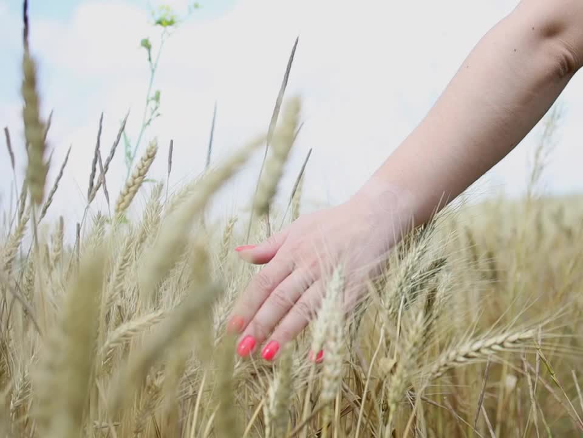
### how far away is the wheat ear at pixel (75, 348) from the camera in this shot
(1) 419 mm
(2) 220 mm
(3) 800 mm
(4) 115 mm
1

